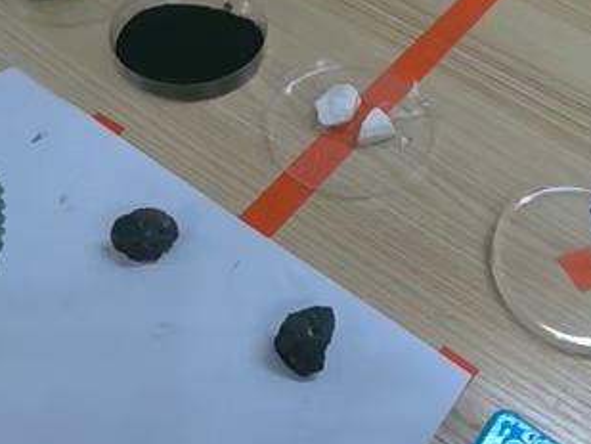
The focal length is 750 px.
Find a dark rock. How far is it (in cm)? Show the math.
Location: (306, 332)
Endpoints: (293, 372), (311, 309)
Size in pixels = sqrt((311 - 293)^2 + (372 - 309)^2) = 66 px
Physical size: about 2.7 cm
Depth = focal length * physical size / size in pixels = 750 * 2.7 / 66 = 30.7 cm
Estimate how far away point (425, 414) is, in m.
0.316
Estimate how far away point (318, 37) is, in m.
0.447
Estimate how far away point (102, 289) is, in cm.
33.8
